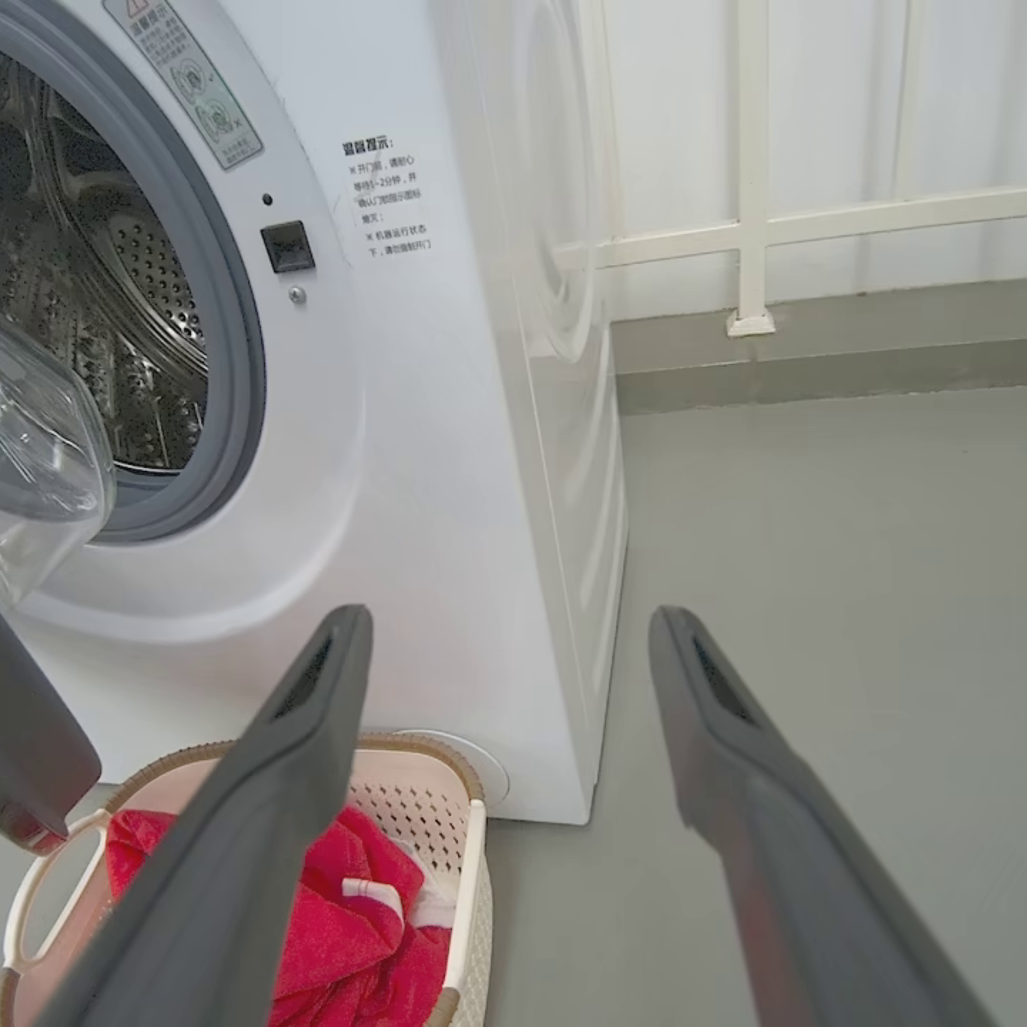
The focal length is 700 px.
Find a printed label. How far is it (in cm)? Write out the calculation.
Location: (382, 161)
Edge pixels: (352, 200), (422, 192)
Size in pixels = √((422 − 352)² + (200 − 192)²) = 70 px
Physical size ≈ 3.1 cm
Depth = focal length × physical size / size in pixels = 700 × 3.1 / 70 = 31.0 cm
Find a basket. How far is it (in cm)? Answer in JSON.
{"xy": [414, 789], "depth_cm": 50.6}
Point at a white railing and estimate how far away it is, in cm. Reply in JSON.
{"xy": [916, 211], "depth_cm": 102.8}
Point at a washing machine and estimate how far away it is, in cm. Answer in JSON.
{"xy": [250, 190], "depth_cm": 33.2}
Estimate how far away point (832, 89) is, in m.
1.005
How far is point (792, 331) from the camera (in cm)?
113.4
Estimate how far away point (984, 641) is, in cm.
63.5
